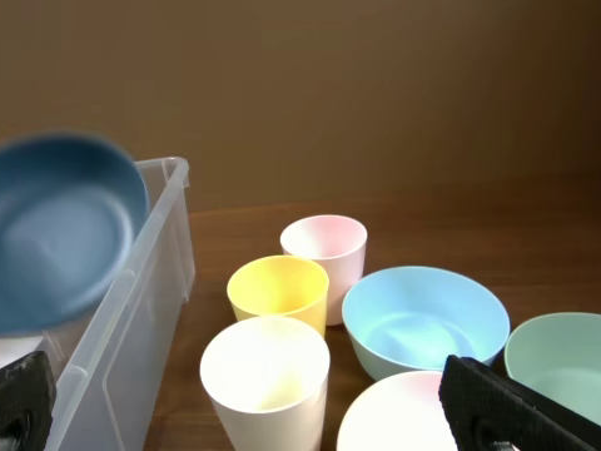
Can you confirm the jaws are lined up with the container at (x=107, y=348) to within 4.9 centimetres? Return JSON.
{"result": false}
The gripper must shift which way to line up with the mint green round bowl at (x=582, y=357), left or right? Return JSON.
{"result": "right"}
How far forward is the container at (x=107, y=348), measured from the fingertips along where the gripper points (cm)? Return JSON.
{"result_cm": 8.3}
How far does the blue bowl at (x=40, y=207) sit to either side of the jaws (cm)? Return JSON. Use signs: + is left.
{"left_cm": 18.6}
